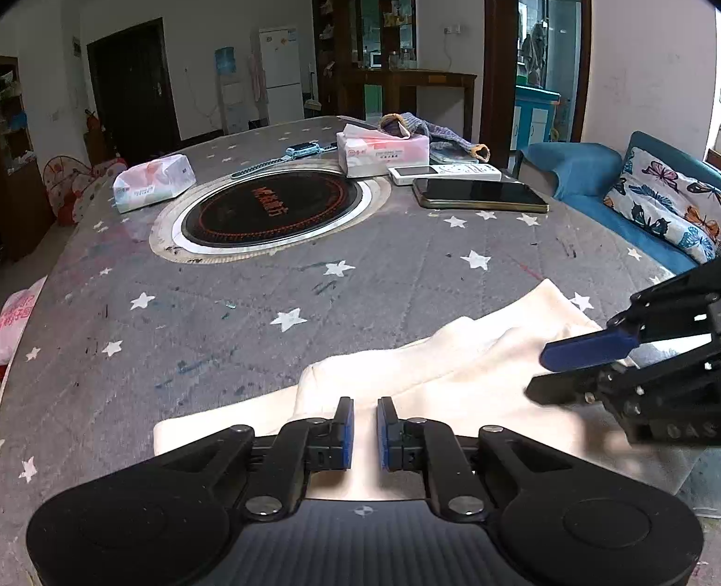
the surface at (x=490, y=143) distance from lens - 2.388 metres
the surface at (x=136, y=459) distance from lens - 0.151 metres
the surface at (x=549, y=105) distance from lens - 2.699 metres
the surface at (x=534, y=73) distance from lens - 2.871 metres
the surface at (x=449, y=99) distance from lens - 2.496 metres
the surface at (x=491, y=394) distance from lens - 0.164 metres
